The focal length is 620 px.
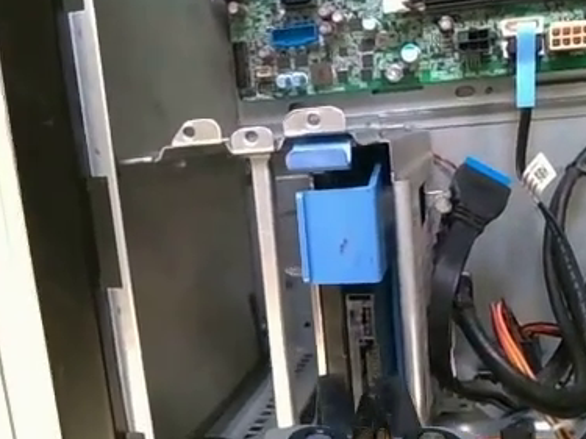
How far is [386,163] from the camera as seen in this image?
0.174m

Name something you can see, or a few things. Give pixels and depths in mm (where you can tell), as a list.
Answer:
- disk (363, 342): 176 mm
- metal cage (261, 252)

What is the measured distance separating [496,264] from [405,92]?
9.7 centimetres

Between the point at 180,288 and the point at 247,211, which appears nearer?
the point at 180,288

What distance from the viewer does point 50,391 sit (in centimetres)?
18.6

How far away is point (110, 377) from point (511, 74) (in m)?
0.213

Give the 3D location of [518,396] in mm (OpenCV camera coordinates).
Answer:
(77, 60, 206)

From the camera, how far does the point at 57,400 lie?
0.184m

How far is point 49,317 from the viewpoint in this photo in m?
0.180

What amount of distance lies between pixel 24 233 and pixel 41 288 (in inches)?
0.64

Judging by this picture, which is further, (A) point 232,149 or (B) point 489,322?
(B) point 489,322

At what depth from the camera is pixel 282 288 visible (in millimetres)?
182

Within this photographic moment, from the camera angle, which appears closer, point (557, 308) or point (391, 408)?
point (391, 408)

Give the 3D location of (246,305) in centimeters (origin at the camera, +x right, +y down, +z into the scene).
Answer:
(-2.4, 4.5, 32.1)

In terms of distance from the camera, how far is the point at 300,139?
169 millimetres

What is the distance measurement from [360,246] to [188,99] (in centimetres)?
12.2

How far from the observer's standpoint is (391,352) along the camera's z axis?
18.1cm

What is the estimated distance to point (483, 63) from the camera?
0.919 ft
